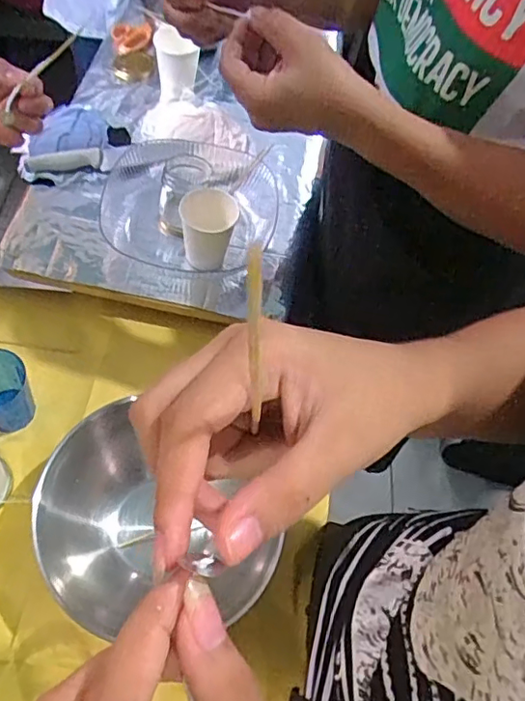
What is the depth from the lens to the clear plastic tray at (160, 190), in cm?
78.2
